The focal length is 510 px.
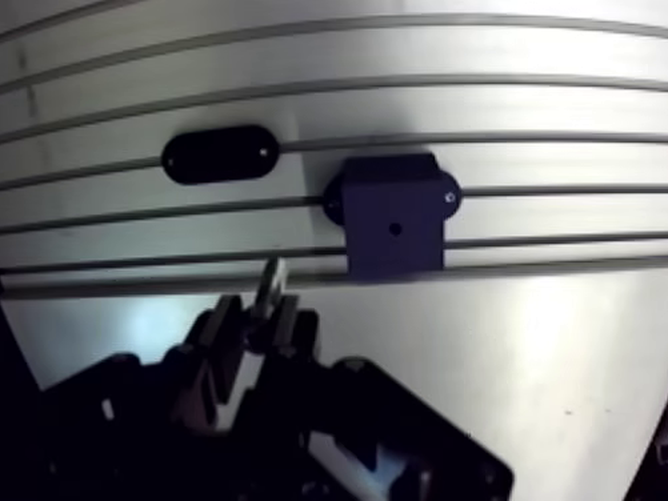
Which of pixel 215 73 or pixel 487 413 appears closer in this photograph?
pixel 215 73

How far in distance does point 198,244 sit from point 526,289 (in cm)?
31.4

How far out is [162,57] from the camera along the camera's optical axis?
0.393 meters

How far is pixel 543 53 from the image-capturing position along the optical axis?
0.372 m

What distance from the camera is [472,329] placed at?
0.487m

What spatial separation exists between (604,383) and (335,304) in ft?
1.052

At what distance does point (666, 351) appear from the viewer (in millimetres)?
482

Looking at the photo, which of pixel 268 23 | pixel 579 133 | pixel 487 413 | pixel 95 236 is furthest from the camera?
pixel 487 413

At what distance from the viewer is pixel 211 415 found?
0.138 meters

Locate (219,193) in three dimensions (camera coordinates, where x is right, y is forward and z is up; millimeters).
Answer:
(-102, 447, 51)

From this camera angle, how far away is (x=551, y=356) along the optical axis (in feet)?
1.626

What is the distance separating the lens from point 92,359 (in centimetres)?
53.3

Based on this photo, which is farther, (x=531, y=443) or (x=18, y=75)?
(x=531, y=443)

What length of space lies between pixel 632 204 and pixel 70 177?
541 millimetres

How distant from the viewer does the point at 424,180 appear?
14.24 inches

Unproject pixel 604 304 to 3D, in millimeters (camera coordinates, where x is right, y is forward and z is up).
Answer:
(273, 464, -53)

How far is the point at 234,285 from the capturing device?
0.481 metres

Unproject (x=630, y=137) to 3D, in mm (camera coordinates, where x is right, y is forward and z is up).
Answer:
(267, 400, 104)

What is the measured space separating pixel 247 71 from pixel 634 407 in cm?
56.2

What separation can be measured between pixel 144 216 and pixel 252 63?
18.0 centimetres

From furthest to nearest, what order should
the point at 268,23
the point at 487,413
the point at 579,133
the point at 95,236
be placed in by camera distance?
the point at 487,413 → the point at 95,236 → the point at 579,133 → the point at 268,23

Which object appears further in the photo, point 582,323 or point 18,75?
point 582,323

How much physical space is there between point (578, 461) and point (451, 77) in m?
0.501
